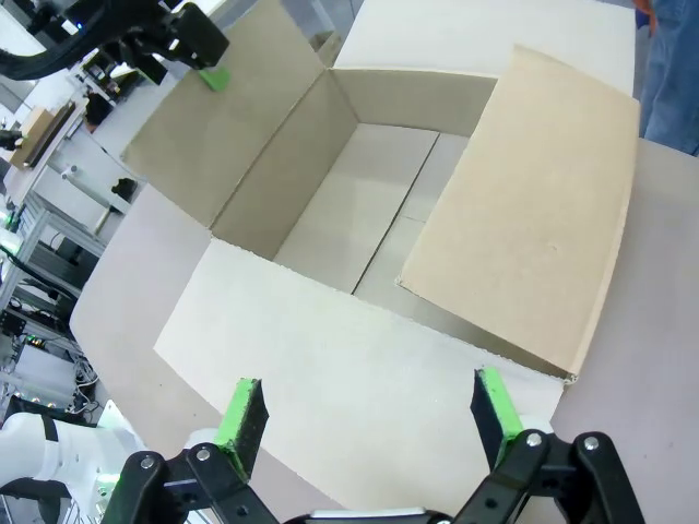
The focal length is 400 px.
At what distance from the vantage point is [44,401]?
162.8cm

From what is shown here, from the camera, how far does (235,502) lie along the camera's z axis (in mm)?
76

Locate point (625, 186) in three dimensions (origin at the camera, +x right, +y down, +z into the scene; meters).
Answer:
(0.188, -0.058, 0.226)

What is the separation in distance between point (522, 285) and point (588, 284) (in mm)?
43

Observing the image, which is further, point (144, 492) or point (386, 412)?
point (386, 412)

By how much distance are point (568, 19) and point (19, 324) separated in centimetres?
227.0

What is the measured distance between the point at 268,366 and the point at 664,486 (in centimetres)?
34.0

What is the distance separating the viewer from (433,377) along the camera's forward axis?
0.785 feet

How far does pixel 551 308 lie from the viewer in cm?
21.2

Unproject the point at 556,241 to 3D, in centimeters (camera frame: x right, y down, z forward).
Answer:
(12.5, -1.8, 22.4)

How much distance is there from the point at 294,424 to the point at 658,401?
292 mm

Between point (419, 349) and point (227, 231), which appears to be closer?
point (419, 349)

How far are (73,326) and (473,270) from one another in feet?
2.392

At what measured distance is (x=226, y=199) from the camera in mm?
390

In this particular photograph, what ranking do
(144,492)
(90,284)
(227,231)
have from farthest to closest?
(90,284) > (227,231) > (144,492)

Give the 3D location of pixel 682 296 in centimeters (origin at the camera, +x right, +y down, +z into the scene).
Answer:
(29.2, 2.3, 26.7)

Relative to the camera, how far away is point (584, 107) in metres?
0.250

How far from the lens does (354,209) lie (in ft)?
1.476

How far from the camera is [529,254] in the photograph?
0.224 metres

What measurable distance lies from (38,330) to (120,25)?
2.031m

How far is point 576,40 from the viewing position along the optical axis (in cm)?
28.8

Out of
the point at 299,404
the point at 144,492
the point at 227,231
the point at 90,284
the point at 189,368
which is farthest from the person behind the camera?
the point at 90,284

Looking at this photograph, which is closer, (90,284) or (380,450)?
(380,450)
